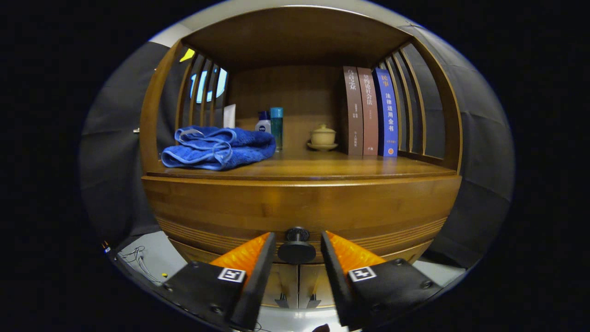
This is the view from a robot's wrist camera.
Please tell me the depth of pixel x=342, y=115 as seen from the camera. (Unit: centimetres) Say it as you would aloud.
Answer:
thirty-eight centimetres
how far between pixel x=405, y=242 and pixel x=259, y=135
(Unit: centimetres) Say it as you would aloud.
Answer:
thirty-three centimetres
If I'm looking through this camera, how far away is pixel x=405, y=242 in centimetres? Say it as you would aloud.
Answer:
sixteen centimetres
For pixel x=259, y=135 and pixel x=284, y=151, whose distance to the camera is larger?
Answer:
pixel x=284, y=151
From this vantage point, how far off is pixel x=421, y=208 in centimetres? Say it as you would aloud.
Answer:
fifteen centimetres
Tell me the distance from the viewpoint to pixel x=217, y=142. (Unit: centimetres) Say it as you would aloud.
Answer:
twenty-one centimetres
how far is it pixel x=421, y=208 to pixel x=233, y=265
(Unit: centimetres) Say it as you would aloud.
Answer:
twenty-two centimetres
